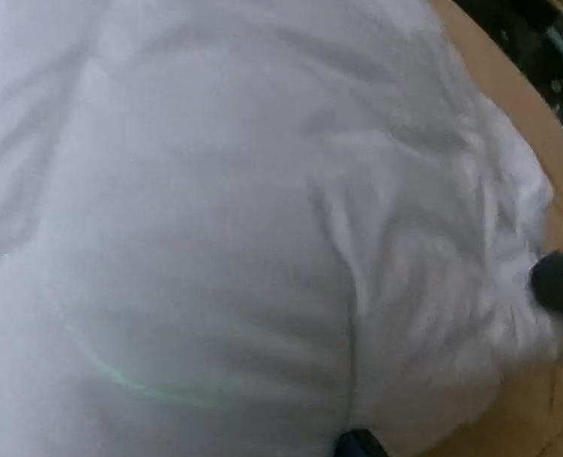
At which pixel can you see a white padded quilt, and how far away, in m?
(180, 187), 0.093 m

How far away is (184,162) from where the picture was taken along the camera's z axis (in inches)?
3.75

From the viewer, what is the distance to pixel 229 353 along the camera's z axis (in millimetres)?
90

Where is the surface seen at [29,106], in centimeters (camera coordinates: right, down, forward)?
(-5.8, -3.2, 9.6)

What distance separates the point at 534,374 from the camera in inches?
13.08

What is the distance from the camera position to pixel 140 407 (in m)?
0.08

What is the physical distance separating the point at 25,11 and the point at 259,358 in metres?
0.11

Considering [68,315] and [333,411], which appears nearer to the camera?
[68,315]

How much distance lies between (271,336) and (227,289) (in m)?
0.01

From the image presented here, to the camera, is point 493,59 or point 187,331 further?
point 493,59

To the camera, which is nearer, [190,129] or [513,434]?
[190,129]

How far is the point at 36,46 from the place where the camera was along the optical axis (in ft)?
0.33

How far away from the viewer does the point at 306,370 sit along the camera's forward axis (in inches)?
3.96

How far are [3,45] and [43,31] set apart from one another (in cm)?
1.1

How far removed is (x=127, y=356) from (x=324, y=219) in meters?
0.05

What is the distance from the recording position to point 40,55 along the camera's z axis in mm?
101

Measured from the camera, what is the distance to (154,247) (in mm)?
88

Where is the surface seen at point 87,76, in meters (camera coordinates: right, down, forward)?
(-0.045, -0.039, 0.103)
